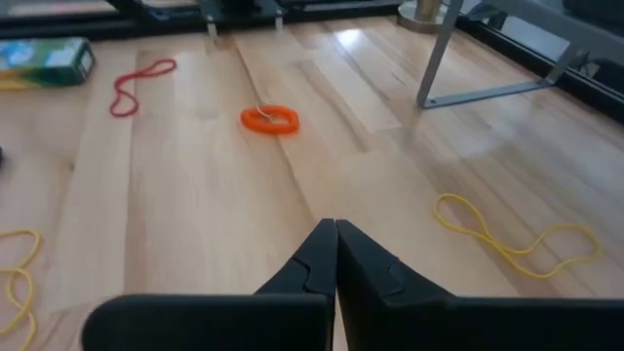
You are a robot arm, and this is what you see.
please estimate depth for the surface at (521, 175)
Answer in centimeters.
29.6
ok so the surface at (361, 46) and the surface at (219, 241), which one is further away from the camera in this shot
surface at (361, 46)
Is the surface at (200, 176) more distant from the camera than 50 centimeters? (Y/N)
N
Which has the larger distance to the camera, the surface at (99, 19) or the surface at (597, 188)?
surface at (99, 19)
Estimate the distance between the camera and the surface at (202, 27). Answer in centimeters.
49.0
how far the surface at (99, 19) from the surface at (200, 176)
Answer in centimeters.
37.2
